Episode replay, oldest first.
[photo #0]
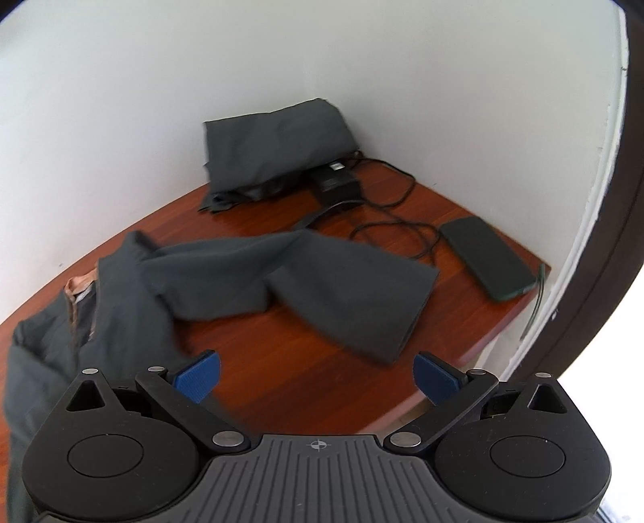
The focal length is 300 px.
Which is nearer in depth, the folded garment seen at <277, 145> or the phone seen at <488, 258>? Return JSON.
{"result": "phone"}

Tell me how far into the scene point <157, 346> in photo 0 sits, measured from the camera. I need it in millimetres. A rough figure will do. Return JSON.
{"result_mm": 334}

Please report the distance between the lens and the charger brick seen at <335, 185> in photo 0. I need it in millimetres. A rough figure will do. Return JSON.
{"result_mm": 471}

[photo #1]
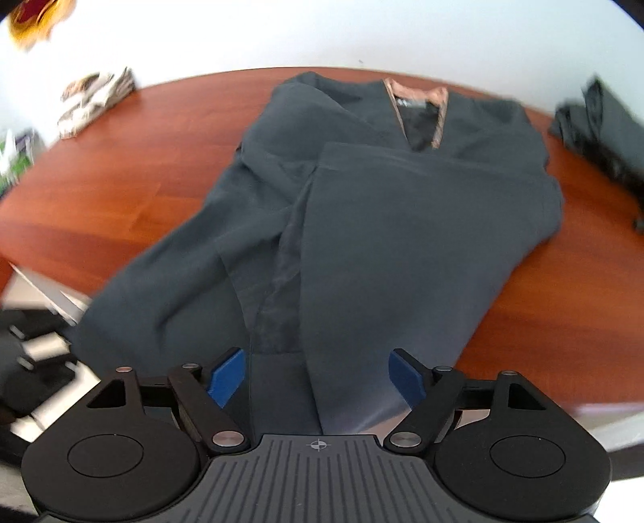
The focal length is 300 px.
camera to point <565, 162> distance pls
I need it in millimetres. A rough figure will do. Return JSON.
{"result_mm": 384}

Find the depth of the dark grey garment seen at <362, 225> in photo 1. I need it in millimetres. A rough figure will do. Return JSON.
{"result_mm": 251}

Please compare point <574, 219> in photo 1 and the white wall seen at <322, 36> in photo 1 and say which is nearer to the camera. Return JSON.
{"result": "point <574, 219> in photo 1"}

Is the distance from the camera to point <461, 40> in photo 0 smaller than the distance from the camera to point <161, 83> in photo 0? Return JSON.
{"result": true}

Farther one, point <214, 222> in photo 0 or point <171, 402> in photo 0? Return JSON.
{"result": "point <214, 222> in photo 0"}

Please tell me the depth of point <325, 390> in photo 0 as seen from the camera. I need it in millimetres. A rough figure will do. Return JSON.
{"result_mm": 296}

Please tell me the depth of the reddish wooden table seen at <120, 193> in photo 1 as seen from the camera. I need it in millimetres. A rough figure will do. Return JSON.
{"result_mm": 388}

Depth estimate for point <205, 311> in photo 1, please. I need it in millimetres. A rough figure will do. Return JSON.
{"result_mm": 244}

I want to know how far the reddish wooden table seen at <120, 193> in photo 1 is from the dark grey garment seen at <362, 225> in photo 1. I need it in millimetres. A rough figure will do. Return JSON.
{"result_mm": 389}

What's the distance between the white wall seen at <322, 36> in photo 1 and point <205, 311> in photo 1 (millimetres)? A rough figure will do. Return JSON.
{"result_mm": 689}

